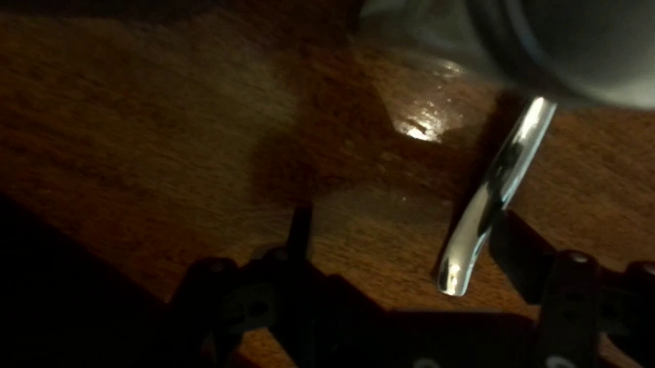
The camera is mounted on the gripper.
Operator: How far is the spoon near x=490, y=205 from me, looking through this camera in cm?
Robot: roughly 16.1cm
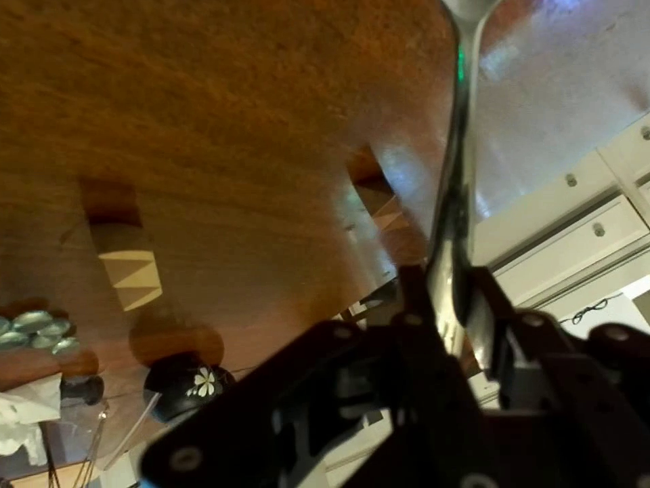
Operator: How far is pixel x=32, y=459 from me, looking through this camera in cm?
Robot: roughly 41.2cm
